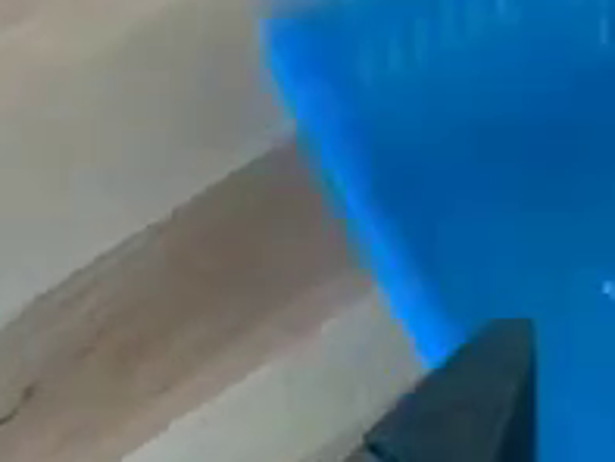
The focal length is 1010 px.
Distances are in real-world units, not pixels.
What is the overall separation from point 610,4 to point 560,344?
93 mm

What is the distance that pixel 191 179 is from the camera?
266 millimetres

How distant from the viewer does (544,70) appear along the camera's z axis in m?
0.27

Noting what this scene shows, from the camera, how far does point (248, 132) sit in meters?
0.27

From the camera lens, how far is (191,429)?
0.27m

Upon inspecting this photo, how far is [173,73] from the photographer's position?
10.44 inches

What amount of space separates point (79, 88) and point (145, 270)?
4.7cm

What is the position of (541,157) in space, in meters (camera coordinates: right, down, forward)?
(0.065, -0.020, 0.274)

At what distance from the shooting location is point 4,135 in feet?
0.86

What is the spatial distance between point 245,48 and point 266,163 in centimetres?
3.0

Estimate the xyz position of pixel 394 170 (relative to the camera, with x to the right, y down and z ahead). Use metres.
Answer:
(0.024, -0.016, 0.271)

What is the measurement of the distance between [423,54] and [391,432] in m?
0.19

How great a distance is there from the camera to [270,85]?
0.878 ft

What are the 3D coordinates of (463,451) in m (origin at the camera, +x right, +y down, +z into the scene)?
(0.011, 0.016, 0.073)

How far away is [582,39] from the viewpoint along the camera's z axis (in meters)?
0.27

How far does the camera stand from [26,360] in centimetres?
26.4
